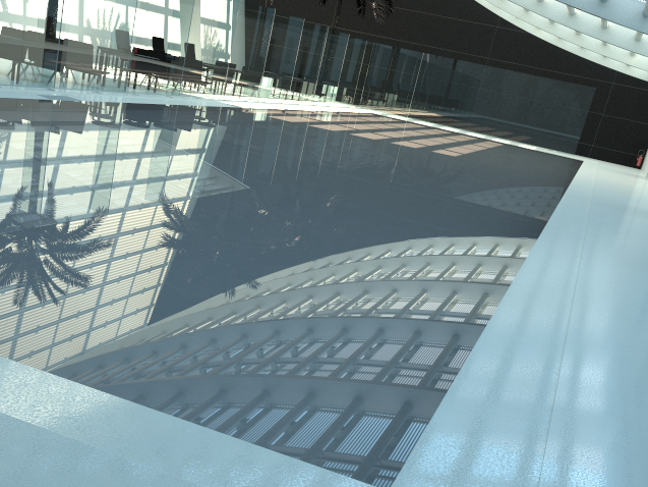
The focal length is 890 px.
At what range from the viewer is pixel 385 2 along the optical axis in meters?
41.0

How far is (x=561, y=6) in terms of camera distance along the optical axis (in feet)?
88.5

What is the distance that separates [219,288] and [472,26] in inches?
1417

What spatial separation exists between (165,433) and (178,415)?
24 cm

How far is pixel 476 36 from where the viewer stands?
40.1 m

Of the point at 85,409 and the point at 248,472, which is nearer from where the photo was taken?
the point at 248,472

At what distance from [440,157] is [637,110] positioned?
19364 mm

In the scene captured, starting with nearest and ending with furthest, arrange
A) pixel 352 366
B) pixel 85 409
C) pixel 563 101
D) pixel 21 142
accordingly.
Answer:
pixel 85 409 → pixel 352 366 → pixel 21 142 → pixel 563 101

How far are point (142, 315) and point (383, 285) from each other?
261 cm

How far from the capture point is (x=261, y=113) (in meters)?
24.0

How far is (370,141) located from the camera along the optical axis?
74.2ft

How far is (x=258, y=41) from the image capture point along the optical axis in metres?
27.4

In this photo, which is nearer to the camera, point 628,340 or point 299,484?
point 299,484

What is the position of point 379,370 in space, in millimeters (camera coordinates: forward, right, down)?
(5022, 319, 713)

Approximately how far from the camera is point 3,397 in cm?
348

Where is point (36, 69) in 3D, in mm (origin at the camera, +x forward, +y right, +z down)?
(17005, -5388, -3213)

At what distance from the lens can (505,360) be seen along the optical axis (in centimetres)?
577

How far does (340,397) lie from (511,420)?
922 mm

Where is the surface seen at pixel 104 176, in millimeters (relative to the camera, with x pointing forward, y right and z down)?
(9332, -2286, -691)

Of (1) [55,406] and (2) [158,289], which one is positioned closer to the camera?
(1) [55,406]

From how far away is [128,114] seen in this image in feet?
53.3

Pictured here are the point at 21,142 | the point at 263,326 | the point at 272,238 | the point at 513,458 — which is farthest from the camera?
the point at 21,142

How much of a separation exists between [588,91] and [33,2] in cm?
2650
